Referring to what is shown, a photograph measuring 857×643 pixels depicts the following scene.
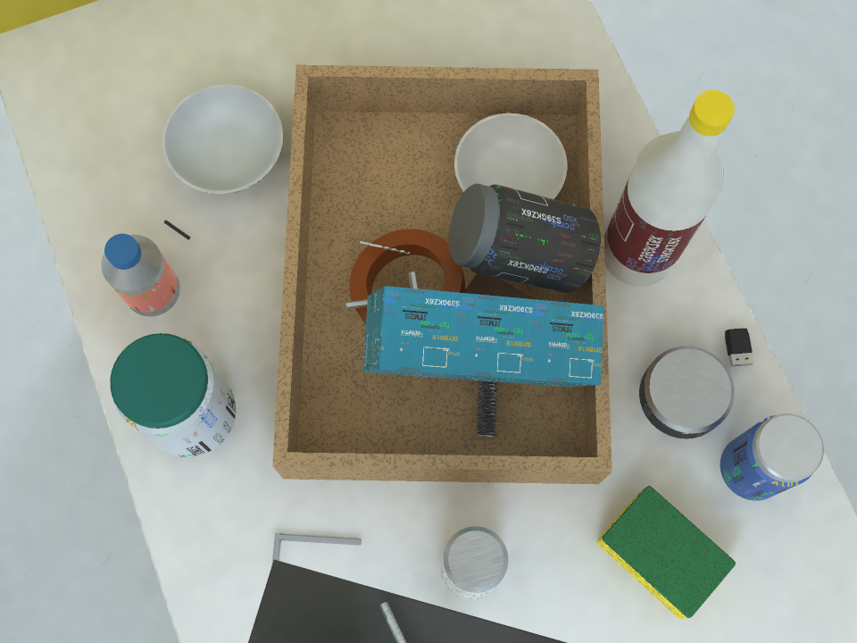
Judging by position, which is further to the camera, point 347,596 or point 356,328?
point 356,328

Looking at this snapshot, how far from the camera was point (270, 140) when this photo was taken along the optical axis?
1.11 metres

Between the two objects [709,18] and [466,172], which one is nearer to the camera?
[466,172]

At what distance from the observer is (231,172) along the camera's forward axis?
1111mm

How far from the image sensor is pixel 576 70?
1.07m

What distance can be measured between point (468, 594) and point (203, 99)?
571mm

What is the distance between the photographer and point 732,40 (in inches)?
74.54

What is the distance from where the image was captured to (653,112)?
185.2 centimetres

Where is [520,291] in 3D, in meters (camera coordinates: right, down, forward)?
(0.088, -0.029, 1.033)

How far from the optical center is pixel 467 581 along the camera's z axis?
2.837ft

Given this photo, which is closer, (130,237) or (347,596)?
(347,596)

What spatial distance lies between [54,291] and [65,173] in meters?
0.69

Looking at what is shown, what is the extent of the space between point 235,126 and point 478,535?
51.5 cm

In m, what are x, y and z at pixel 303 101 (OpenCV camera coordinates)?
(-0.122, -0.216, 1.056)

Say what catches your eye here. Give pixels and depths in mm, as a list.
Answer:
- bowl (222, 138): 1123 mm
- sponge (666, 553): 965 mm

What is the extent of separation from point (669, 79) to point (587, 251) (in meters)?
0.99

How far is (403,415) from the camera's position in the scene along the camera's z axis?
1.04 m

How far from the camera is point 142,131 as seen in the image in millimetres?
1129
